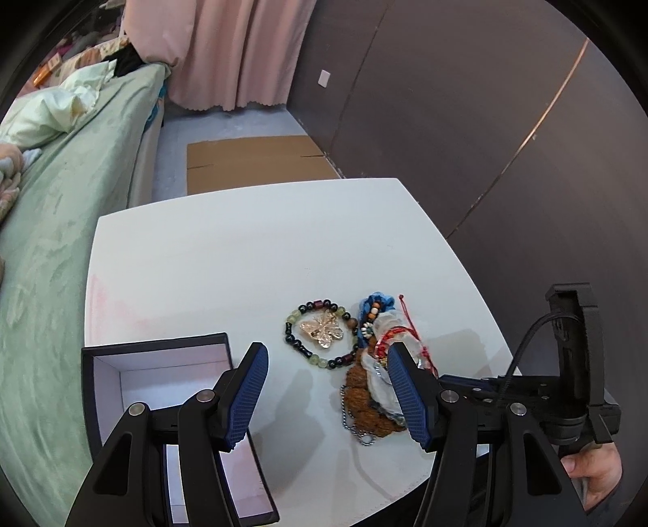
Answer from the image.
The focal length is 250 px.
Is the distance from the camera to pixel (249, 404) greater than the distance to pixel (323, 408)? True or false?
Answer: False
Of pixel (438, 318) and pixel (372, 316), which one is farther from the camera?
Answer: pixel (438, 318)
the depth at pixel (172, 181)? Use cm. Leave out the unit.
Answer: 83.2
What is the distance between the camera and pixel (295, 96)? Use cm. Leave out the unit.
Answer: 125.7
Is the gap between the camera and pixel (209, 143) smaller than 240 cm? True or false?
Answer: True
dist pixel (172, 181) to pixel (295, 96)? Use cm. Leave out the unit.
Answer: 97.8
